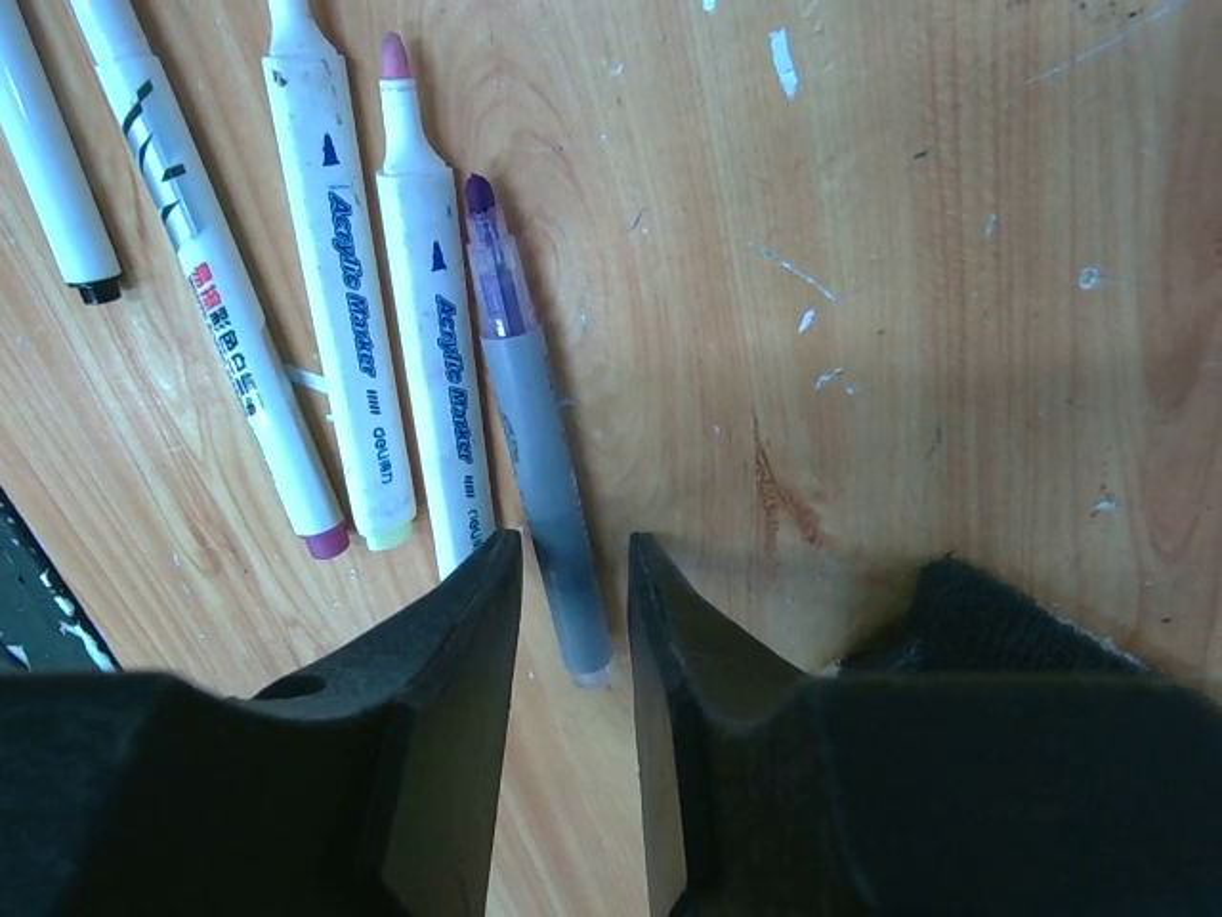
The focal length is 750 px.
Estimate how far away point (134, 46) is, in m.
0.121
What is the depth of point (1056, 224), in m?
0.105
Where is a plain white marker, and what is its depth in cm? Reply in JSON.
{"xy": [48, 153], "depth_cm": 13.5}
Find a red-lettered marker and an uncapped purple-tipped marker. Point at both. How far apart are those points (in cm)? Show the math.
Red-lettered marker: pixel (193, 249), depth ~ 13.3 cm
Uncapped purple-tipped marker: pixel (526, 440), depth ~ 13.6 cm
Difference across the image ~ 6.9 cm
Depth difference = 13.6 - 13.3 = 0.3 cm
Total distance = sqrt(difference across the image**2 + depth difference**2) = sqrt(6.9**2 + 0.3**2) = 6.9 cm
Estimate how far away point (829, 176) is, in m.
0.110
